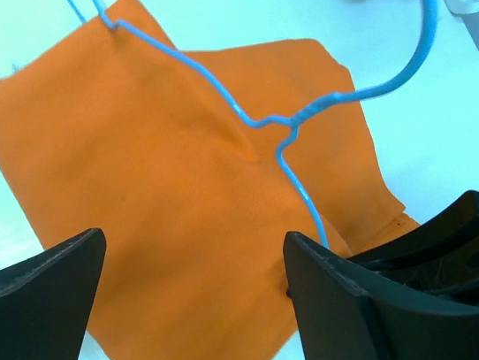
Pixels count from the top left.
the cloth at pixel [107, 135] left/right of gripper:
left
end effector to the cloth axial:
12 cm
